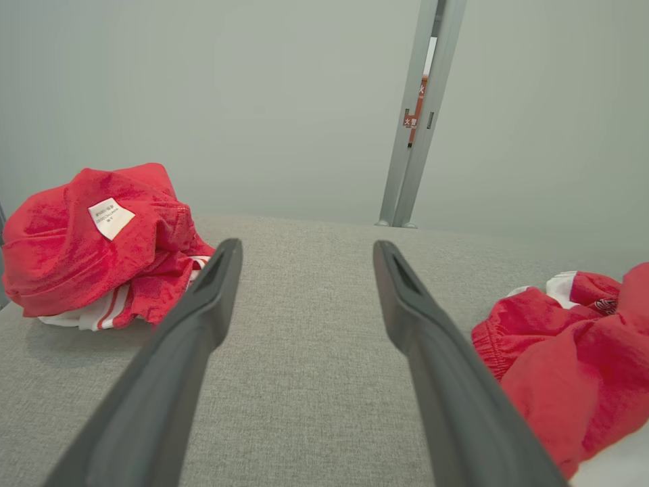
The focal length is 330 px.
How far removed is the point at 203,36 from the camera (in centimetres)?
60.6

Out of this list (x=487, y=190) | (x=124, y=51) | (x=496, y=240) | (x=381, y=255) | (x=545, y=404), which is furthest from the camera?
(x=487, y=190)

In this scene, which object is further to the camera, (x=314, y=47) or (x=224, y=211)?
(x=224, y=211)

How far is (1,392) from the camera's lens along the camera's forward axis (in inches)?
8.23

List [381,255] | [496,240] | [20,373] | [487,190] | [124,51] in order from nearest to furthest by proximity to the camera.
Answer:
1. [381,255]
2. [20,373]
3. [496,240]
4. [124,51]
5. [487,190]

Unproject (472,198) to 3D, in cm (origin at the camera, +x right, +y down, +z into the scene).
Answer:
(34.4, -10.6, 79.6)

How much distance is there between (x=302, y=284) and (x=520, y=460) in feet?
0.96

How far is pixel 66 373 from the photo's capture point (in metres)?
0.23

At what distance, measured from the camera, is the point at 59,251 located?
20.8 cm

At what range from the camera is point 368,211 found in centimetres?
80.2

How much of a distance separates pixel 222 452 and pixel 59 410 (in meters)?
0.12

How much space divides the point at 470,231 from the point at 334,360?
0.68 metres

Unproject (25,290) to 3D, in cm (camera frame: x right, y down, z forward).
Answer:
(-19.8, 3.2, 19.9)

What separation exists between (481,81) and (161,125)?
0.68m

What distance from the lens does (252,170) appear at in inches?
29.07

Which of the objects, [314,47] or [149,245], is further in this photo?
[314,47]

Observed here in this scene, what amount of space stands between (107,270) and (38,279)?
0.04 m

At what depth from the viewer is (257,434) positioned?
20.9 cm

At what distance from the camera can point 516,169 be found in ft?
2.51

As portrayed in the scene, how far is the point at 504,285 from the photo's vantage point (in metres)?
0.38

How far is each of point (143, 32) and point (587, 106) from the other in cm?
91.6

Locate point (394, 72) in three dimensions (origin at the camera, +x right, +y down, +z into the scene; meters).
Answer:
(0.140, -0.342, 0.658)

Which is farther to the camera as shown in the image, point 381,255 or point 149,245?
point 149,245
